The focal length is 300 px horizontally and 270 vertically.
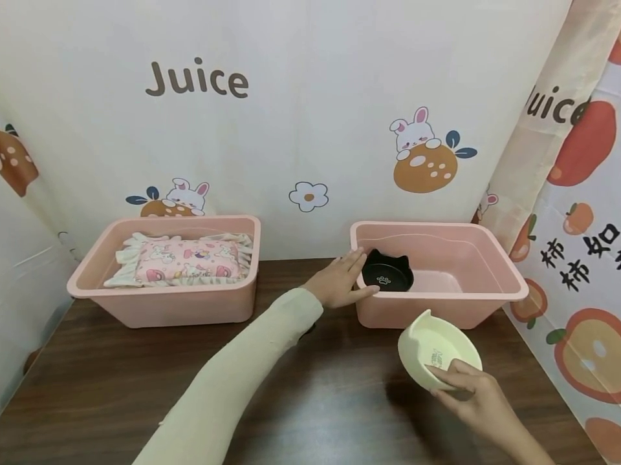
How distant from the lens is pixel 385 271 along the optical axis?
733 mm

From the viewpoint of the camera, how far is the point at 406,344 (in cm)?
45.5

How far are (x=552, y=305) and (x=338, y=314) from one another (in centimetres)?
41.4

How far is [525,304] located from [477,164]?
0.345 m

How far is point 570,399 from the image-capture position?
52.8cm

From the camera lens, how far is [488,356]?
0.609 m

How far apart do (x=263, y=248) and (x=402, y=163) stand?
0.395 m

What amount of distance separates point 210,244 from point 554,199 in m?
0.666

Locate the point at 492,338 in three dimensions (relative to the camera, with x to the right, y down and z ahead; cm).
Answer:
(40.6, 26.3, 65.5)

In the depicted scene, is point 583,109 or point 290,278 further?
point 290,278

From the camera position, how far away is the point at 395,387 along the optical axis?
22.00 inches

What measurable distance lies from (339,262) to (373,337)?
20.8cm

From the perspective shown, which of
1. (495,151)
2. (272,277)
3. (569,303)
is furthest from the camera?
(272,277)

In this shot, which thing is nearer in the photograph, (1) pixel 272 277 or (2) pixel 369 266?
(2) pixel 369 266

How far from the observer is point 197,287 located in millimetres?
580

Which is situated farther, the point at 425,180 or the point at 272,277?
the point at 272,277

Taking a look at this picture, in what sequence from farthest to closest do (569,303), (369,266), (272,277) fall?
(272,277)
(369,266)
(569,303)

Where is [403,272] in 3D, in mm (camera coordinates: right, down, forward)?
(219, 106, 701)

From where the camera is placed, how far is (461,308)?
0.583 metres

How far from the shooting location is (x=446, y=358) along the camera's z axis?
47.7 cm

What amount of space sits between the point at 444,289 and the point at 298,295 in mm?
482

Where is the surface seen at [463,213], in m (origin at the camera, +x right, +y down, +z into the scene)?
(0.375, -0.052, 0.721)

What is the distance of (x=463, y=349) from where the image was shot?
0.475m
